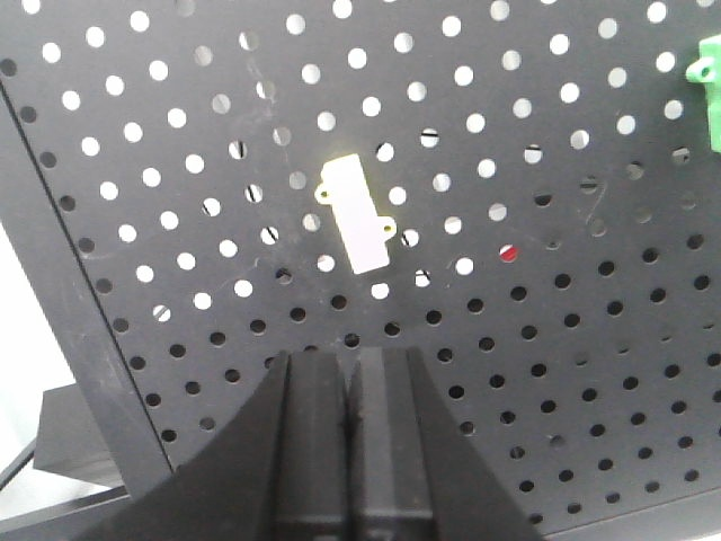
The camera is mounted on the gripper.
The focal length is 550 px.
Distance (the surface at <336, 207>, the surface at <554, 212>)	7.5 cm
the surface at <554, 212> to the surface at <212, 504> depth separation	12.6 cm
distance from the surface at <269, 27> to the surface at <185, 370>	12.4 cm
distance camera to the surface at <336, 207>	18.2 cm
